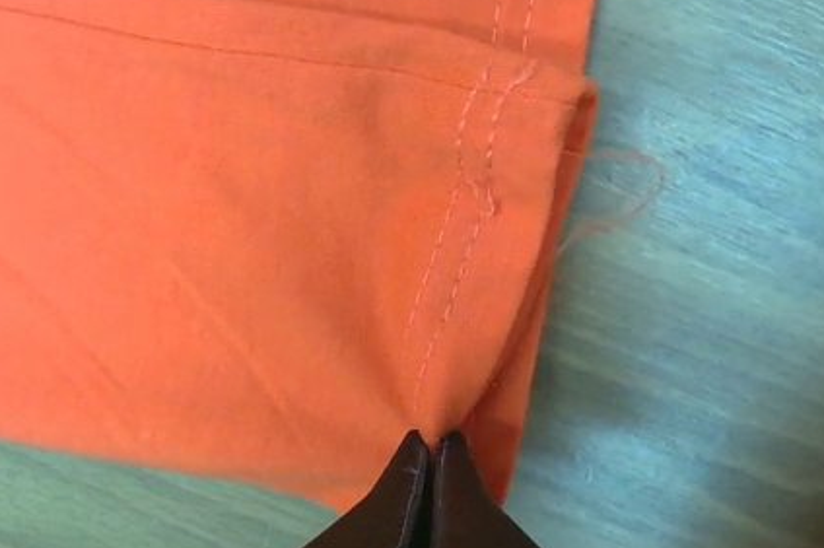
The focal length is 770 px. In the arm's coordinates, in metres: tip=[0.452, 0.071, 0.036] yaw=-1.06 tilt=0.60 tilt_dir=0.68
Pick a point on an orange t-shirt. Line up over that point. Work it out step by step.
Orange t-shirt: at (212, 154)
Going straight down, the gripper lands at: (447, 414)
Gap right in the image ≈ -0.047 m
Gap up in the image ≈ 0.056 m
Image right, in the arm's axes = (cos(yaw), sin(yaw)) = (cos(-1.06), sin(-1.06)) = (0.489, -0.872)
Image up, in the arm's axes = (-sin(yaw), cos(yaw)) = (0.872, 0.489)
Move = gap right * image right + gap up * image up = -0.047 * (0.489, -0.872) + 0.056 * (0.872, 0.489) = (0.026, 0.068) m
New position = tip + move = (0.452, 0.071) + (0.026, 0.068) = (0.478, 0.139) m
Distance to move = sqrt(0.026^2 + 0.068^2) = 0.073 m
Lined up already (within 0.02 m)? 0.073 >= 0.02, so no
